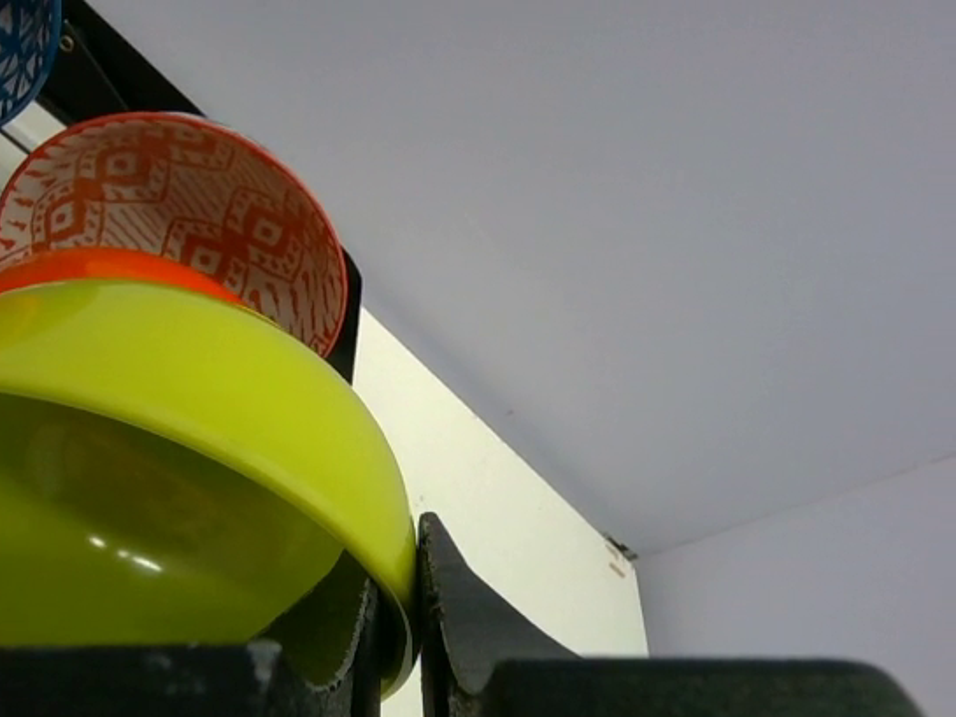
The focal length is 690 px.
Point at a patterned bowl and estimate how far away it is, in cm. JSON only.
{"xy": [178, 188], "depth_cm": 24.2}
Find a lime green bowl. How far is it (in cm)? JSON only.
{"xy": [97, 460], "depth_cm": 16.0}
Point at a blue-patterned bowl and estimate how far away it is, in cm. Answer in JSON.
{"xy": [6, 35], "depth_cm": 22.2}
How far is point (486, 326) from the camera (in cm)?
51.3
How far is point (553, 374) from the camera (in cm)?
54.6
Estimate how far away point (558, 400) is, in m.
0.568
